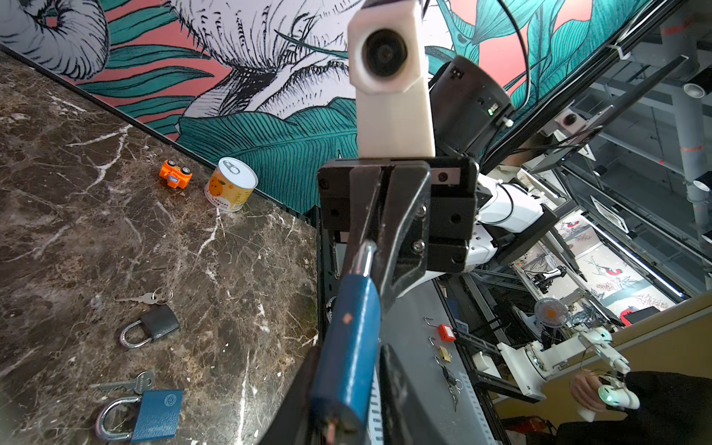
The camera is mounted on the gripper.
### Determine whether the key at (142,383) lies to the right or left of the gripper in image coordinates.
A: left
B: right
A: left

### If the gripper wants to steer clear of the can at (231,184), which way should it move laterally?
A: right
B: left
A: right

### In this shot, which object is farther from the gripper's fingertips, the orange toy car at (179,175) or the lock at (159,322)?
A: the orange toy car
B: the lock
A: the orange toy car

